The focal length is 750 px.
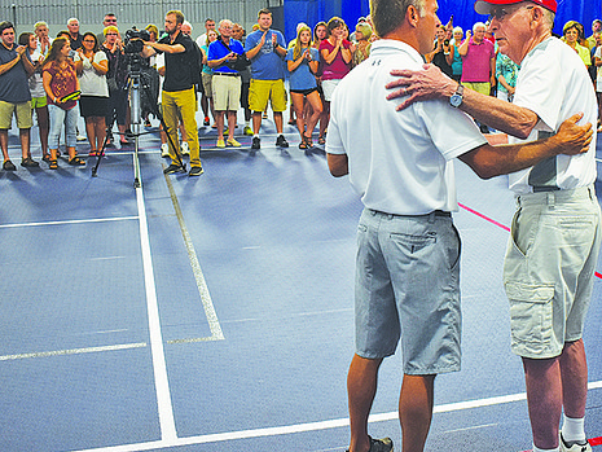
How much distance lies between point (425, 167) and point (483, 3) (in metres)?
0.67

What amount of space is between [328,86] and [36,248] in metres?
5.93

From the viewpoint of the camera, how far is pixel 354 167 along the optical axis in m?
2.68

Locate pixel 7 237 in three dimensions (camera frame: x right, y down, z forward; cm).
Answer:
(-261, 11, 693)

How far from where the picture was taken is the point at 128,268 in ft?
19.5

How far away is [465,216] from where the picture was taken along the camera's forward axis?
23.6 feet

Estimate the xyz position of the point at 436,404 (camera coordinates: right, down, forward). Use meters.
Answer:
(0.65, 0.85, 3.57)

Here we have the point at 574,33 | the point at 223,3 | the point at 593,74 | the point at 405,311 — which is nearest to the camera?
the point at 405,311

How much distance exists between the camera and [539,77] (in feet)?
8.12

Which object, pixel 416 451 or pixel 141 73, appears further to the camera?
pixel 141 73

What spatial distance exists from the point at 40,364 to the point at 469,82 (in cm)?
969

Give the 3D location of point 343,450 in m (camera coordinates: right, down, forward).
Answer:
(0.18, 0.96, 3.21)

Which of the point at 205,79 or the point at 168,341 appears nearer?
the point at 168,341

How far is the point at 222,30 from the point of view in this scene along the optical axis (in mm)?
11493

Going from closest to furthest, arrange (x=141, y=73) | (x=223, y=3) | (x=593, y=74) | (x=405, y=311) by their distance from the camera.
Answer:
(x=405, y=311) → (x=141, y=73) → (x=593, y=74) → (x=223, y=3)

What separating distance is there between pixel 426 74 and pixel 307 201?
572cm

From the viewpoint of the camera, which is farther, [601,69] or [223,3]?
[223,3]

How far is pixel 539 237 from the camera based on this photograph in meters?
2.61

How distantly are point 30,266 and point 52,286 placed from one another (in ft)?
2.07

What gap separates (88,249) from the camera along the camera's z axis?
6.51m

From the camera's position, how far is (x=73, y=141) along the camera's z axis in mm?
10700

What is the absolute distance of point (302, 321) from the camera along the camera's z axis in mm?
4702

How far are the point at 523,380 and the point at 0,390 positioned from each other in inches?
104
